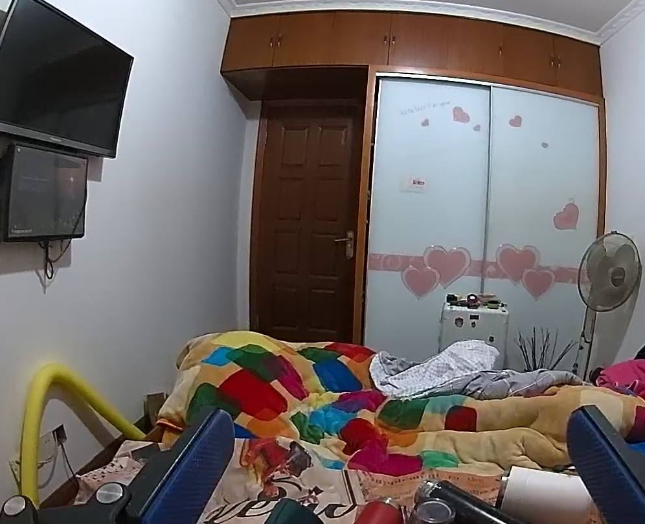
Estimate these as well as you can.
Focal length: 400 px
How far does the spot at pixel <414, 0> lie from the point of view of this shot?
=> 225.6 centimetres
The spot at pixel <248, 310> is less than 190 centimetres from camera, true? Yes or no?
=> No
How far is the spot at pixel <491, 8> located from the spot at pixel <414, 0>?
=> 52.3 centimetres
